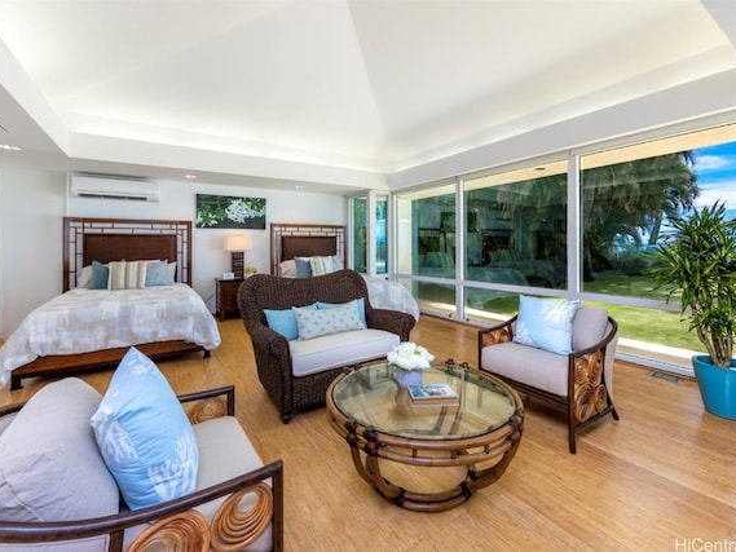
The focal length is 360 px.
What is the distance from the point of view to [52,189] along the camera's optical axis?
17.1 ft

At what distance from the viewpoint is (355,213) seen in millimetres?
7695

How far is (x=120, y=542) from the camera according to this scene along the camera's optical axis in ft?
3.15

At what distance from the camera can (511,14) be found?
3.27 meters

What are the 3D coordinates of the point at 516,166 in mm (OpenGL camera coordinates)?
(2000, 1477, -4804)

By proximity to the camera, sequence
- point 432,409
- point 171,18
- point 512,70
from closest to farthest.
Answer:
point 432,409
point 171,18
point 512,70

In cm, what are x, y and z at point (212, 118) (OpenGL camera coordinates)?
(-211, 215, -487)

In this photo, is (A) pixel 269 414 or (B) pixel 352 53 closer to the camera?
(A) pixel 269 414

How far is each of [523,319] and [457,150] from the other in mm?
3534

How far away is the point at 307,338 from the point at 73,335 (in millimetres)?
2343

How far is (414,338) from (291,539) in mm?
3551

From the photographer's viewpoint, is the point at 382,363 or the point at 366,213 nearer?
the point at 382,363

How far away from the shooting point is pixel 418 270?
6.78 m

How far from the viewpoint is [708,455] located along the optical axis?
217 cm

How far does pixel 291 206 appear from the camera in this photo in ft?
23.1

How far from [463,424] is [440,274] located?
4715mm

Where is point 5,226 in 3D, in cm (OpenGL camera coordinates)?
(-508, 69, -501)

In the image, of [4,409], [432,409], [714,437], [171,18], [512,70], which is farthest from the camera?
[512,70]

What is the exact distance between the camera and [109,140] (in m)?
4.46

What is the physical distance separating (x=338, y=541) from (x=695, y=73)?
456 centimetres

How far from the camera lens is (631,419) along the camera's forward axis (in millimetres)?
2628

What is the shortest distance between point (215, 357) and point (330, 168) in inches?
143

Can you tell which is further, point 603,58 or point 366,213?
point 366,213
